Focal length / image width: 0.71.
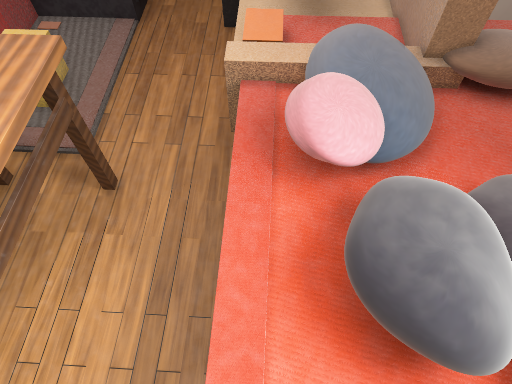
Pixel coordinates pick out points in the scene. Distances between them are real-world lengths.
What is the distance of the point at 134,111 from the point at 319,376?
174.1 centimetres

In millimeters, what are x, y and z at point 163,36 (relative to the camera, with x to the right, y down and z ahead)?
(-625, -1051, 2493)

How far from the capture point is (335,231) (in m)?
1.112

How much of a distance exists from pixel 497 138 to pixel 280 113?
77.2 centimetres

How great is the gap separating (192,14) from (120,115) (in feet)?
3.395

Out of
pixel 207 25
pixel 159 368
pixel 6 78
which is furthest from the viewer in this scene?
pixel 207 25

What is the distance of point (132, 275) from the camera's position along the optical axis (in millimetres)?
1585

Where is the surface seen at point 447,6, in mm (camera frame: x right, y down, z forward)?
(635, -615, 1222)

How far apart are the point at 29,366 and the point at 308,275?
3.765 ft

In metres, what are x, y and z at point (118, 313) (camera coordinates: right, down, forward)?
(-0.559, 0.494, 1.499)

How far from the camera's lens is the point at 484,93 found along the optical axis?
1.425 meters

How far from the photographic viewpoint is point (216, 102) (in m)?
2.148

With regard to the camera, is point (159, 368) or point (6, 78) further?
point (159, 368)

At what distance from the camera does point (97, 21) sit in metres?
2.530

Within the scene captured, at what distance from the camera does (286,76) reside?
4.722 feet

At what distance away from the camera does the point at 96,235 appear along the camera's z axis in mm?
1690

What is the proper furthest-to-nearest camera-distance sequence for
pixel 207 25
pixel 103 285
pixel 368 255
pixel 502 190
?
pixel 207 25
pixel 103 285
pixel 502 190
pixel 368 255

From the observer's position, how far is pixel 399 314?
0.769m

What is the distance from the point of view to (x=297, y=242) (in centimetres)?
109.3

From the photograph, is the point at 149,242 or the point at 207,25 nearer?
the point at 149,242

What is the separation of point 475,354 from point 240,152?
85.9 centimetres

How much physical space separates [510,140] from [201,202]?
127.6cm

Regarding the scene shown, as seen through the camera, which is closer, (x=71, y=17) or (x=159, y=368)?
(x=159, y=368)
